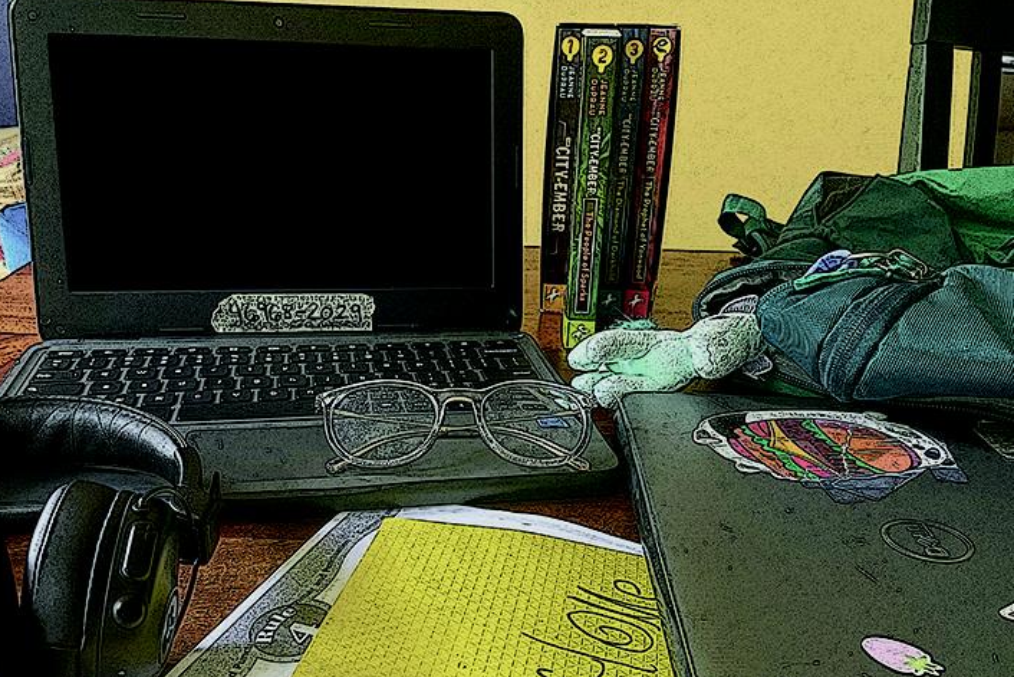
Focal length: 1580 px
Measured end to end, the laptop keyboard is approximately 27 centimeters.
From the image, the width of the laptop near <276, 223> is estimated at 27 centimeters.
Comparing the book near <589, 183> and the eyeglasses, the one that measures more along its longest axis is the book.
The physical length of the laptop near <276, 223> comes to roughly 41 centimeters.
Of the eyeglasses and the laptop near <276, 223>, the lower depth value goes to the eyeglasses.
